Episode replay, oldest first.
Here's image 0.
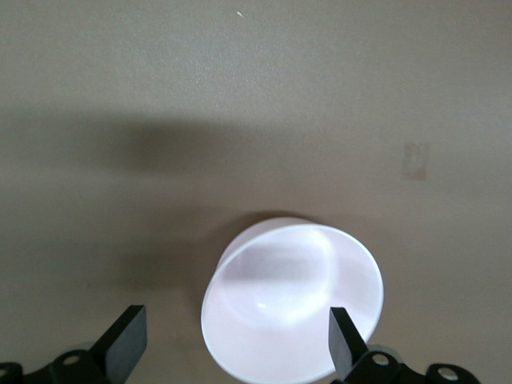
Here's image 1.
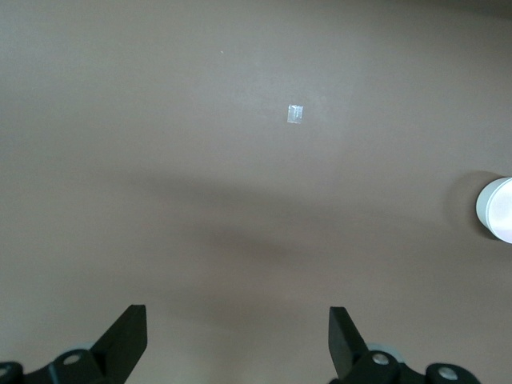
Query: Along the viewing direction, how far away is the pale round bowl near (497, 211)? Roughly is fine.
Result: 523 mm
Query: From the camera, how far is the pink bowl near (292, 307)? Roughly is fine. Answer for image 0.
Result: 245 mm
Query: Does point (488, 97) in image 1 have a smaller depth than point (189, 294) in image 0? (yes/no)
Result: no
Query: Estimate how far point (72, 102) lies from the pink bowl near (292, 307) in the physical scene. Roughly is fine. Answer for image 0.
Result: 208 mm
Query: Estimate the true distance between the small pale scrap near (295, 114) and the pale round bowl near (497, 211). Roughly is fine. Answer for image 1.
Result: 383 mm
